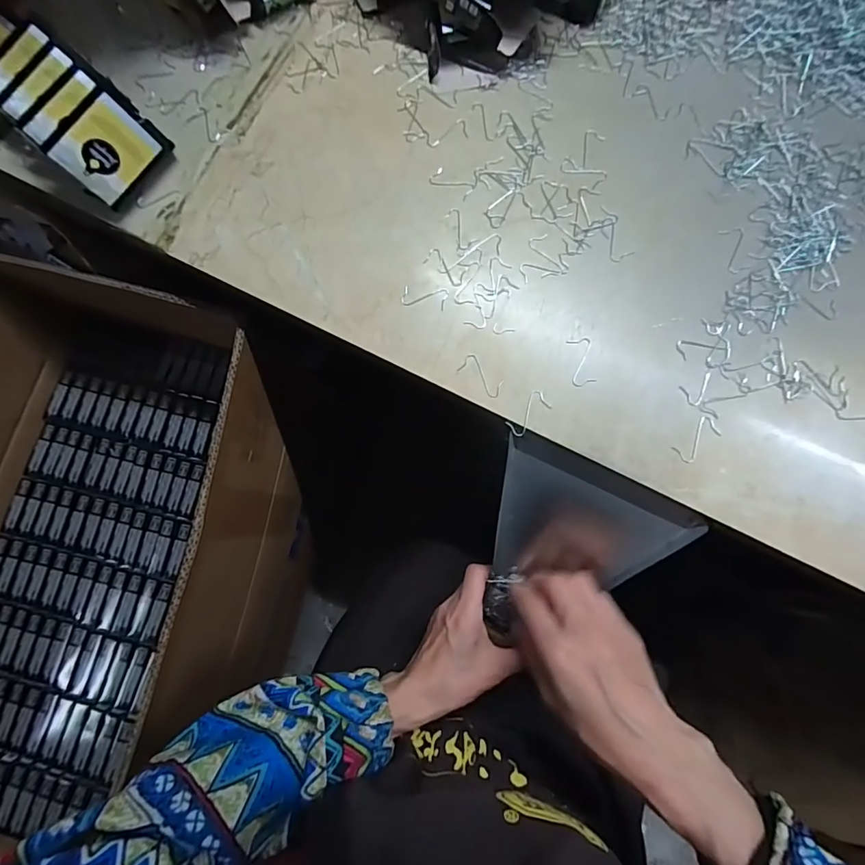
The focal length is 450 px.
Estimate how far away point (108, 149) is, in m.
0.338
